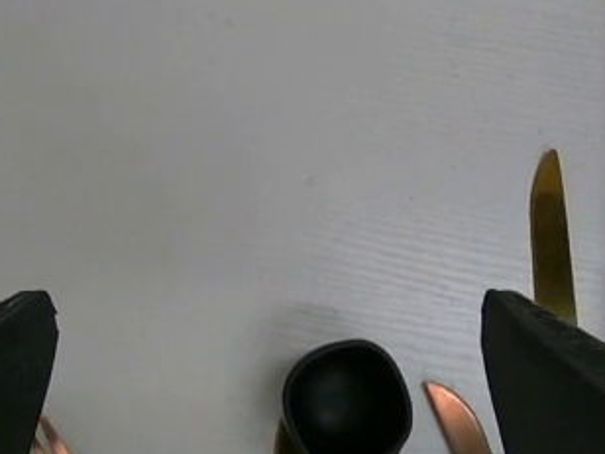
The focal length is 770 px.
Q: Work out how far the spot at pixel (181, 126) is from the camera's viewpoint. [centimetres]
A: Somewhere near 32 cm.
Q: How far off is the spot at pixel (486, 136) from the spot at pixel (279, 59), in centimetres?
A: It's about 10 cm.
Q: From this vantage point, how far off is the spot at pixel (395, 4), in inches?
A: The depth is 13 in.
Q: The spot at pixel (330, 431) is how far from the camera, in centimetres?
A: I'd say 28 cm.
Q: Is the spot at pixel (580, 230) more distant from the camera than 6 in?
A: Yes
